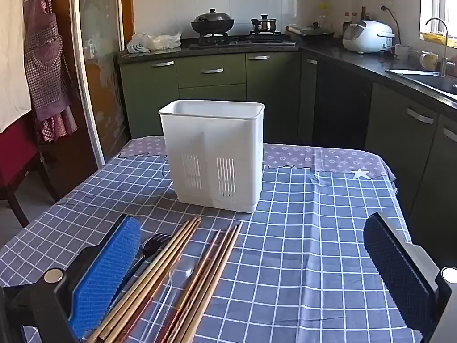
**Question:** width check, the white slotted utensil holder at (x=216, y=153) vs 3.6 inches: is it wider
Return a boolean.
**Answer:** True

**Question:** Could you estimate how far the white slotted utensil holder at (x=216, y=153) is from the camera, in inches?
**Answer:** Approx. 15 inches.

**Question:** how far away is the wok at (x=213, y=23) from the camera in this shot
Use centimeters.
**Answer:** Approx. 183 centimeters.

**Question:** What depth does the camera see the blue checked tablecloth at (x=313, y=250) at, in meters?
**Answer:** Approx. 0.34 meters.

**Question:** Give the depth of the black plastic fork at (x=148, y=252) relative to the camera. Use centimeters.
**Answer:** Approx. 33 centimeters.

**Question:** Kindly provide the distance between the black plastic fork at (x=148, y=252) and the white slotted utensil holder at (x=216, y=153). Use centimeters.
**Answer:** Approx. 17 centimeters.

